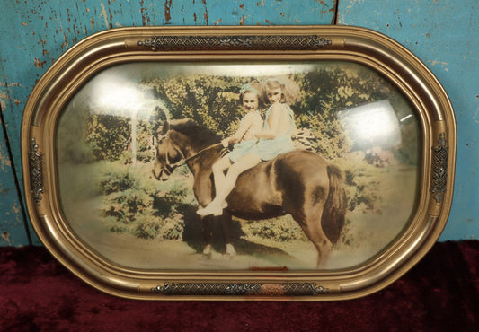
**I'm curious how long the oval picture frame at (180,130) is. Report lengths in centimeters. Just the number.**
57.5

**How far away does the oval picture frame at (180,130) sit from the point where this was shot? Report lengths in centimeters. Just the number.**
64.6

